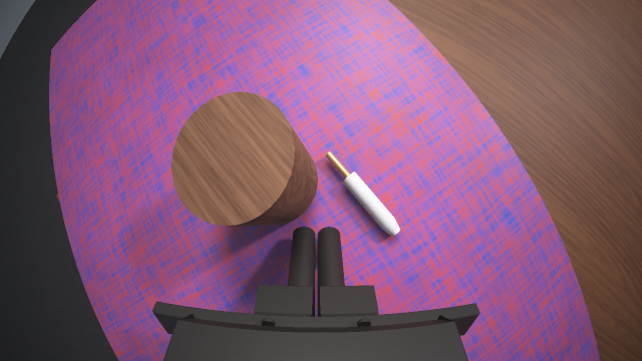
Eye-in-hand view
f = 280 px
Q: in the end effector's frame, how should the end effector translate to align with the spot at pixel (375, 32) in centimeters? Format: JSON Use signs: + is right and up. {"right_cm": 4.0, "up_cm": 10.1}
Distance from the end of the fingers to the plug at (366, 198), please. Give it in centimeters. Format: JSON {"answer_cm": 3.3}
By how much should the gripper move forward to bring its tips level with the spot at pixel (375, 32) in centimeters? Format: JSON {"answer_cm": 8.3}
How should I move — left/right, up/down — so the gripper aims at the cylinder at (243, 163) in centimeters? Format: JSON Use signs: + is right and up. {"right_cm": -2.6, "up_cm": 5.6}
